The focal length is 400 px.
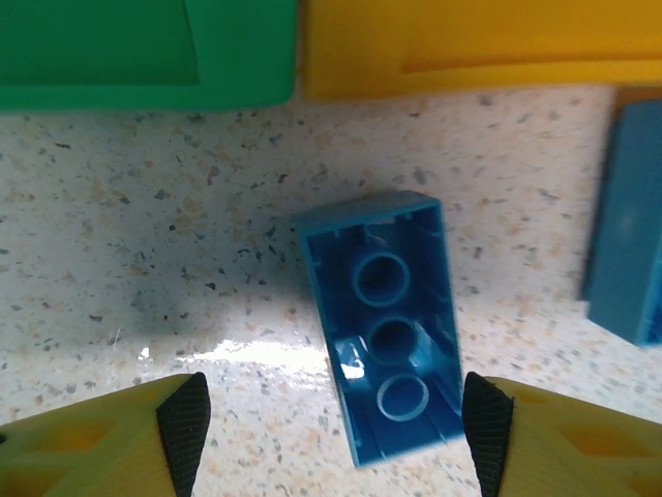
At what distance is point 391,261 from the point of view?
10.0 centimetres

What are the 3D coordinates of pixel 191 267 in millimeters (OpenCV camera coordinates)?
(-37, 5, 106)

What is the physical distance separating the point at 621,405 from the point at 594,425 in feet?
0.316

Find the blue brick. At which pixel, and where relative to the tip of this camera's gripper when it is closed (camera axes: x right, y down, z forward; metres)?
(381, 321), offset (0.011, -0.016, 0.009)

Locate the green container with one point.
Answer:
(145, 52)

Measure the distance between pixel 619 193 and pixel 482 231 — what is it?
0.039 m

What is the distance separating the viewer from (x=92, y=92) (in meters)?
0.071

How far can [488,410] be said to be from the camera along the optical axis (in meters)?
0.079

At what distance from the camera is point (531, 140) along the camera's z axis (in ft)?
0.367

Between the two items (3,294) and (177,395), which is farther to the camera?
(3,294)

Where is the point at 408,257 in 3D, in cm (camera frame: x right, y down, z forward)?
(2.0, 0.2, 10.7)

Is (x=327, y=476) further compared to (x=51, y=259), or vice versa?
(x=327, y=476)

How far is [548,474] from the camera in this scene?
0.192 feet

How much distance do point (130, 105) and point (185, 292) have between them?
5.1 cm

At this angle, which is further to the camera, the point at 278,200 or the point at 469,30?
the point at 278,200

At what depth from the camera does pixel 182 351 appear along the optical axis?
0.111 metres

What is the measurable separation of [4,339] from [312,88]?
10.1 centimetres

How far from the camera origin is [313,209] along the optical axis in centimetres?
10.7

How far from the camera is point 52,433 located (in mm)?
64
